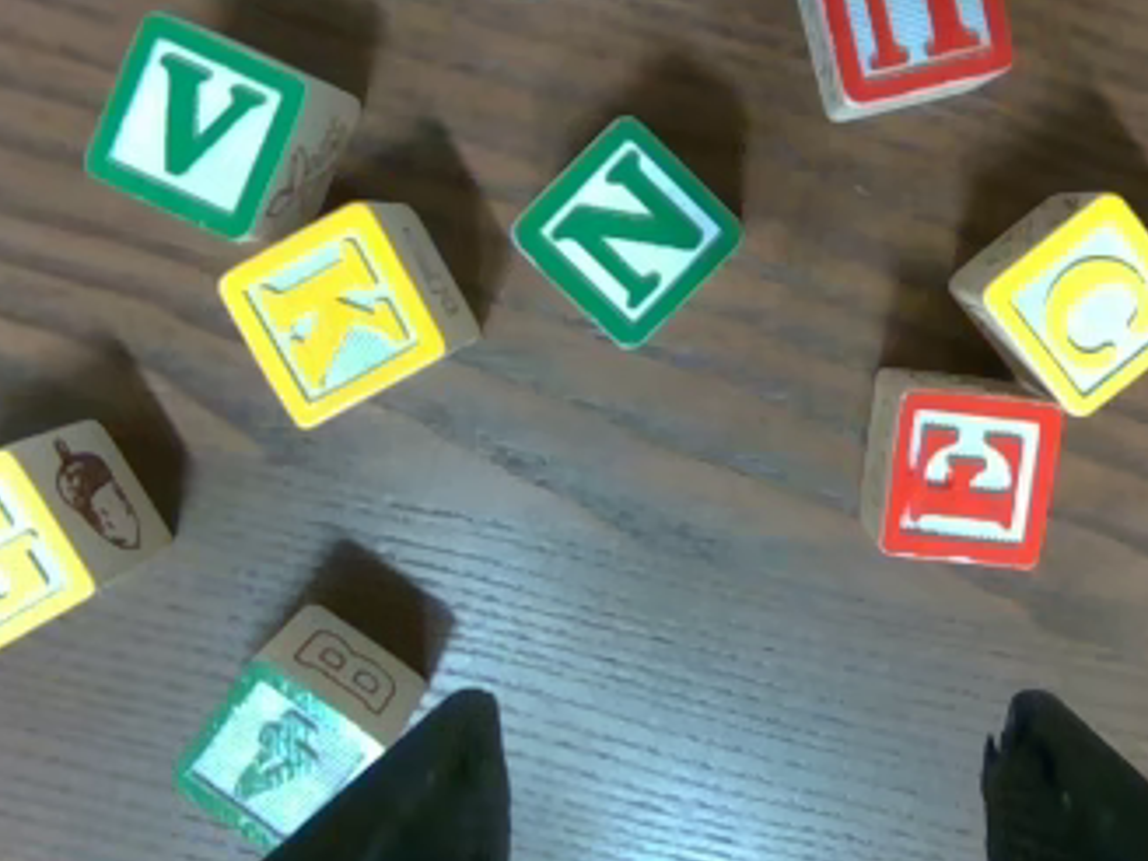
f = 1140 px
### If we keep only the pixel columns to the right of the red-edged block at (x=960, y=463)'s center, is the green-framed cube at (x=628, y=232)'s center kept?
No.

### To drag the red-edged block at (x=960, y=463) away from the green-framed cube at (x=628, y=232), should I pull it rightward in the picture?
Yes.

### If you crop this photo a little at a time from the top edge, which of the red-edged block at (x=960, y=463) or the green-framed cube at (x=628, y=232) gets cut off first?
The green-framed cube.

